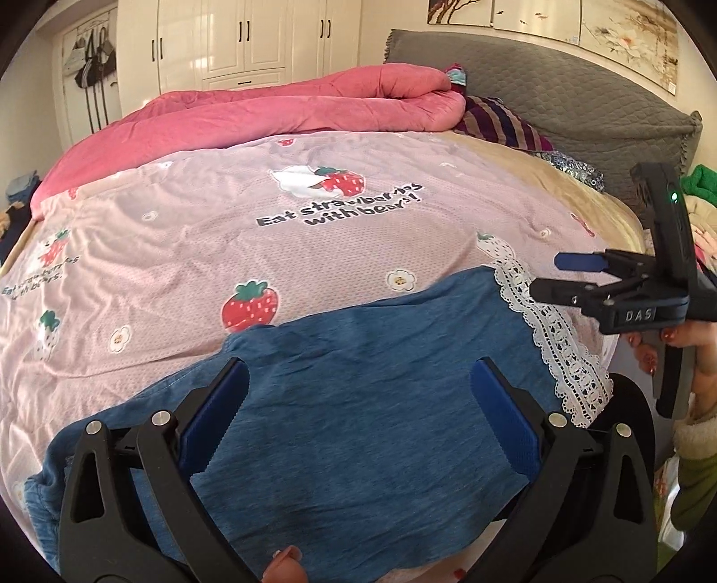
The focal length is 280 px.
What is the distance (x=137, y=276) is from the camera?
0.26 meters

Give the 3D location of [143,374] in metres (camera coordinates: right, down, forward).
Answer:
(-0.188, 0.077, 0.179)

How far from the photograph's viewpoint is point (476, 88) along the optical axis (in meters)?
1.17

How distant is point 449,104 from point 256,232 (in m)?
1.03

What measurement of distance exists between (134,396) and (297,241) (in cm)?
24.2

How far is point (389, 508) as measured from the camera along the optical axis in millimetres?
131

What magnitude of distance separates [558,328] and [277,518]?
281 mm

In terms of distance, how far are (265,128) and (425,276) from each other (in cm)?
57.3

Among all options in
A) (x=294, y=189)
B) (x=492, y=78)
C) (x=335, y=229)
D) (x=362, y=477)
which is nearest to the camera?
(x=362, y=477)

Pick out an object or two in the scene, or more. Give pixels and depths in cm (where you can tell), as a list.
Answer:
- white lace hem (551,340)
- grey headboard (559,90)
- pink strawberry bedspread (268,250): 30.4 cm
- rolled pink duvet (278,112): 58.6 cm
- striped pillow (501,120): 87.9 cm

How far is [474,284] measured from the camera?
0.800ft

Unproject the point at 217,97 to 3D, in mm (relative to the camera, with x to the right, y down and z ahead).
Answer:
(-685, -916, 980)

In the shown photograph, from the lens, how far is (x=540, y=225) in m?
0.39

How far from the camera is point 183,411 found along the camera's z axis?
69mm

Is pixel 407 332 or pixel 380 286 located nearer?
pixel 407 332

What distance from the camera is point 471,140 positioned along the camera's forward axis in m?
0.82

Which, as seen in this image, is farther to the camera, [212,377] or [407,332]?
[407,332]

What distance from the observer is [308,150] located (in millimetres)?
532
